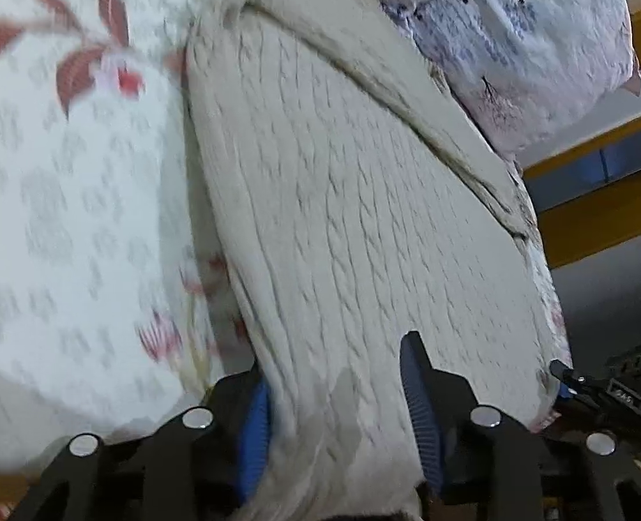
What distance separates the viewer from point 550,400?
360 mm

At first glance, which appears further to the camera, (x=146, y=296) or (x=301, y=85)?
(x=301, y=85)

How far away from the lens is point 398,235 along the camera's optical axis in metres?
0.209

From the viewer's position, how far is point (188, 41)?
13.6cm

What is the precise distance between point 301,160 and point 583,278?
217.2 centimetres

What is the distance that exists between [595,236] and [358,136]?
1.865 m

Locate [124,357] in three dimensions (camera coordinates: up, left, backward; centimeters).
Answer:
(-2.4, 4.8, -8.6)

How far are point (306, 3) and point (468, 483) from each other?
285 millimetres

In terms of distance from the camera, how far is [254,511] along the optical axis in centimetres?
9.2

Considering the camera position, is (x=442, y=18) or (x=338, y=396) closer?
(x=338, y=396)

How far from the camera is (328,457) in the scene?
0.387 feet

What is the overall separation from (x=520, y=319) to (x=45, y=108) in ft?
1.329

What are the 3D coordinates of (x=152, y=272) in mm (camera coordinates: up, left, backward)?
(-4, 45, -100)

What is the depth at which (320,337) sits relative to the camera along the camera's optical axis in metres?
0.134

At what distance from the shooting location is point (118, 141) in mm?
102

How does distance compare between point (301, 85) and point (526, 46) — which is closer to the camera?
point (301, 85)

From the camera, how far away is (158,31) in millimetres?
126

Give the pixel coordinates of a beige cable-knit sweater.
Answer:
(346, 214)
